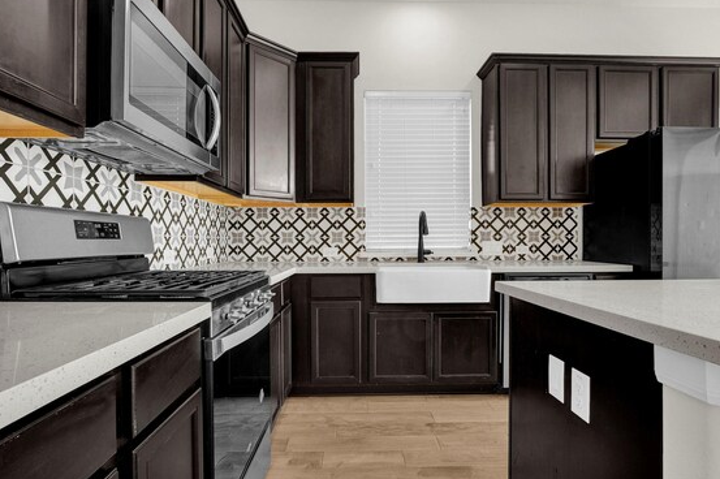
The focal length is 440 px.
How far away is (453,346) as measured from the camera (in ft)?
9.50

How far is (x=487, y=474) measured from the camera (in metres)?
1.92

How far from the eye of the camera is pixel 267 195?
2840mm

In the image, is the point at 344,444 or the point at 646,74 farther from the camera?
the point at 646,74

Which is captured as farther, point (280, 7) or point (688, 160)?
point (280, 7)

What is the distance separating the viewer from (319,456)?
6.89 ft

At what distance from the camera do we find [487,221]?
349 cm

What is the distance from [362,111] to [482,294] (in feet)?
5.58

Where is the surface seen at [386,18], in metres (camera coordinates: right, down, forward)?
(0.21, -1.73, 3.46)

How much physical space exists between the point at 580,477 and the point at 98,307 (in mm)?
1243

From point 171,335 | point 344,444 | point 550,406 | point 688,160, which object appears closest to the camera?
point 171,335

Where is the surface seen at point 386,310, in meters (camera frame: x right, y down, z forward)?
(0.17, 0.47, 2.90)

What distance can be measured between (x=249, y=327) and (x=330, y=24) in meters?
2.80

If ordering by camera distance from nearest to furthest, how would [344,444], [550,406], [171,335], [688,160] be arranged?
[171,335] < [550,406] < [344,444] < [688,160]

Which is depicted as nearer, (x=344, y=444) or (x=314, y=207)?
(x=344, y=444)

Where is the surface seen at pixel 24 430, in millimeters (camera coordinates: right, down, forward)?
(-407, 231, 541)

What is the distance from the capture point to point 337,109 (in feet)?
10.2

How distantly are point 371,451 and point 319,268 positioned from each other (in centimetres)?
116

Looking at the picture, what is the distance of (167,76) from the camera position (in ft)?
4.87

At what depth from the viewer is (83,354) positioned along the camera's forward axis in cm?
65

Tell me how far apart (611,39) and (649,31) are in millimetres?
310

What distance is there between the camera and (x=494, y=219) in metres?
3.49

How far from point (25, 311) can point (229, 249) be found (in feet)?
7.85
